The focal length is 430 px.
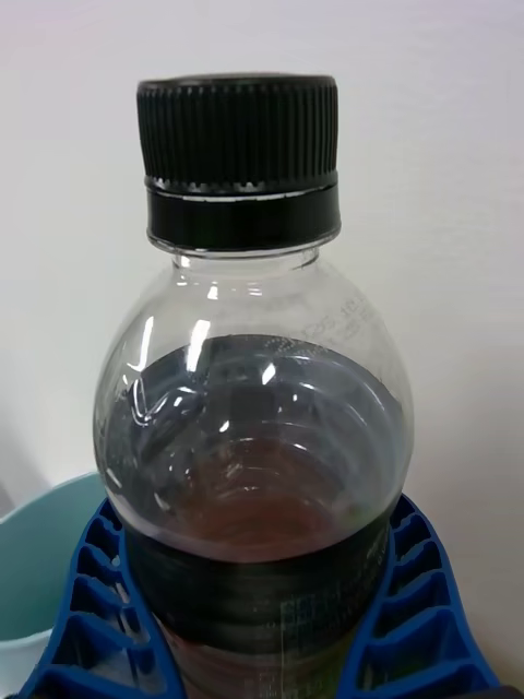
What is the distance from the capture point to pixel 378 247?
0.693 ft

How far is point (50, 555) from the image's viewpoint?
37.1 centimetres

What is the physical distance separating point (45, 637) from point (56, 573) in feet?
0.503

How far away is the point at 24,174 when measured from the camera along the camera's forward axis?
1.147ft

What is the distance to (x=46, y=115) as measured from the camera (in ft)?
0.980

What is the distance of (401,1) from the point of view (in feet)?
0.541

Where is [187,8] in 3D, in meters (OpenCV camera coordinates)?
(-0.034, -0.168, 0.207)

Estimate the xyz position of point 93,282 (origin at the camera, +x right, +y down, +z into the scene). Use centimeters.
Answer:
(-14.0, -6.0, 36.5)

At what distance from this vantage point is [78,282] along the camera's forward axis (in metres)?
0.377

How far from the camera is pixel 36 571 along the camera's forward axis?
1.180ft

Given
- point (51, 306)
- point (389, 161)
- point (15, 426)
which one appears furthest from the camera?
point (15, 426)

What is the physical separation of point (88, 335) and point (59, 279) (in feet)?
0.190

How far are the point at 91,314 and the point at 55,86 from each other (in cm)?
17.9

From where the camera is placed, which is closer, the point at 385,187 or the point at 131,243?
the point at 385,187

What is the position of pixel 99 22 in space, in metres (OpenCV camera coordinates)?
(-0.087, -0.183, 0.235)

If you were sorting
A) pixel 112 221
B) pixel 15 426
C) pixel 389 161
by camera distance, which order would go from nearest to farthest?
pixel 389 161, pixel 112 221, pixel 15 426

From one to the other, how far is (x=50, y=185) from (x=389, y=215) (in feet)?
0.878

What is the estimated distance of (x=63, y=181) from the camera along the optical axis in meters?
0.321

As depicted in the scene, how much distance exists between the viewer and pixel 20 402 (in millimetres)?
595

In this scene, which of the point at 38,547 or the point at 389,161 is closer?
the point at 389,161

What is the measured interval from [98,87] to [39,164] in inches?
4.04

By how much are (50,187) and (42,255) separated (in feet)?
0.258

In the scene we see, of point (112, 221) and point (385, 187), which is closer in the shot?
point (385, 187)
